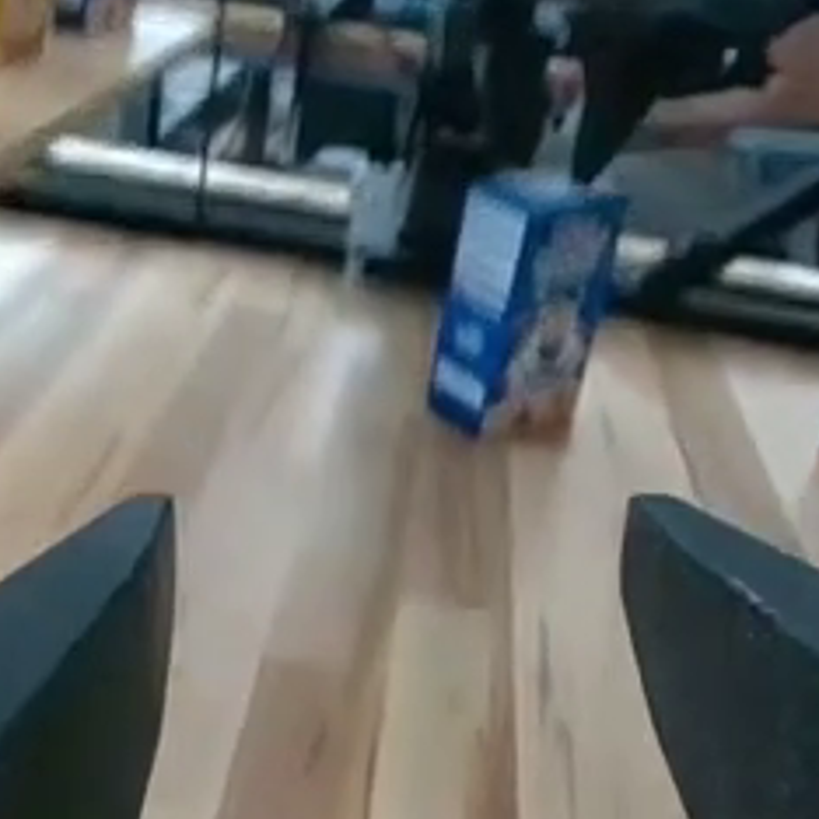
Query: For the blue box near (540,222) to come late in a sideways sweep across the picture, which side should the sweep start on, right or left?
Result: Left
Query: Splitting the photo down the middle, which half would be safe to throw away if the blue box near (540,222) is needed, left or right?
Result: Left
